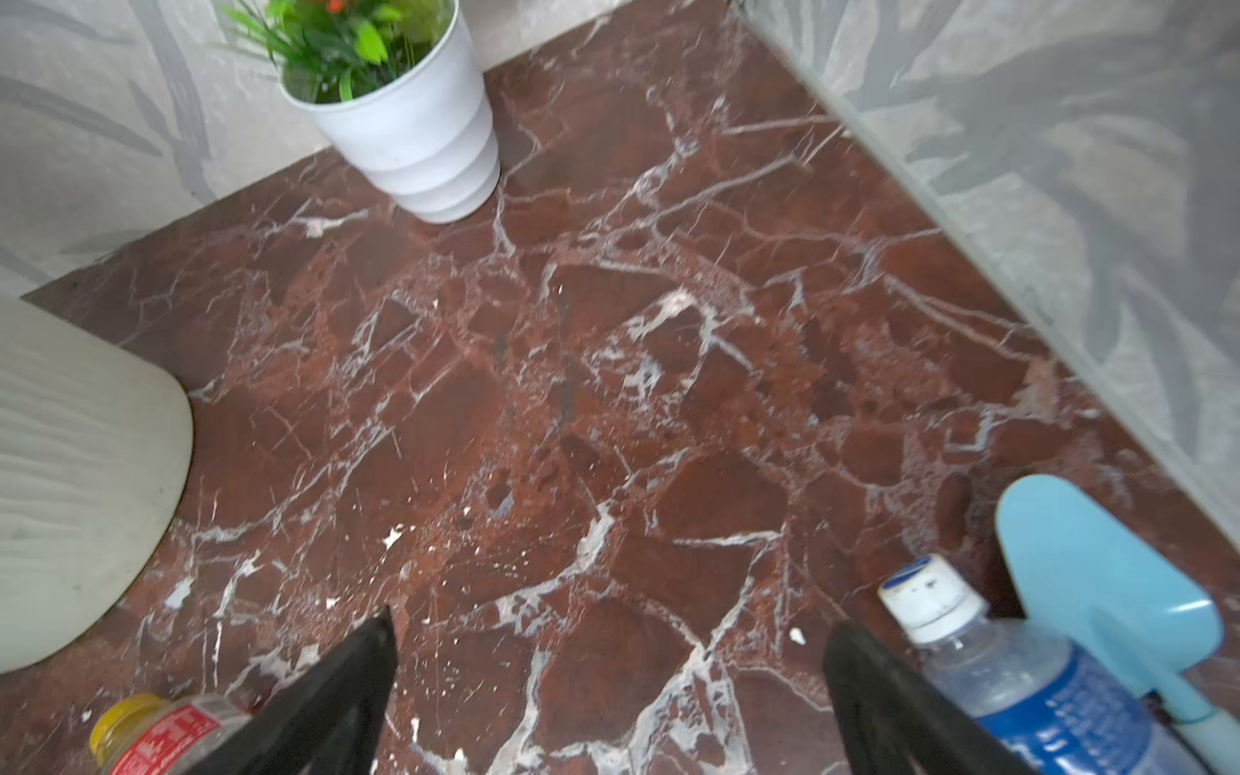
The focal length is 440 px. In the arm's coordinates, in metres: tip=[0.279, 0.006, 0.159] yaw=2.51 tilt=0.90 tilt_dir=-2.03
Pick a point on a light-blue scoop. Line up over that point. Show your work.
Light-blue scoop: pixel (1100, 589)
Spot straight below the gripper: (663, 613)
Error right in the picture ≈ 0.197 m
Error up in the picture ≈ 0.008 m
Picture right, in the arm's axes = (cos(yaw), sin(yaw)) = (cos(2.51), sin(2.51)) = (-0.807, 0.590)
Picture up, in the arm's axes = (-sin(yaw), cos(yaw)) = (-0.590, -0.807)
Move = error right × picture right + error up × picture up = 0.197 × (-0.807, 0.590) + 0.008 × (-0.590, -0.807) = (-0.164, 0.110) m
Goal = tip + move = (0.279, 0.006) + (-0.164, 0.110) = (0.115, 0.116) m
Distance to move = √((-0.164)² + 0.110²) = 0.197 m
Lined up before the move (within 0.02 m)? 0.197 ≥ 0.02, so no
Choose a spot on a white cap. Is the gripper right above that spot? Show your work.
White cap: pixel (932, 600)
Spot straight below the gripper: (663, 613)
Error right in the picture ≈ 0.112 m
Error up in the picture ≈ 0.005 m
Picture right, in the arm's axes = (cos(yaw), sin(yaw)) = (cos(2.51), sin(2.51)) = (-0.807, 0.590)
Picture up, in the arm's axes = (-sin(yaw), cos(yaw)) = (-0.590, -0.807)
Move = error right × picture right + error up × picture up = 0.112 × (-0.807, 0.590) + 0.005 × (-0.590, -0.807) = (-0.093, 0.062) m
Goal = tip + move = (0.279, 0.006) + (-0.093, 0.062) = (0.186, 0.068) m
Distance to move = √((-0.093)² + 0.062²) = 0.112 m
Lined up (within 0.02 m)? 0.112 ≥ 0.02, so no
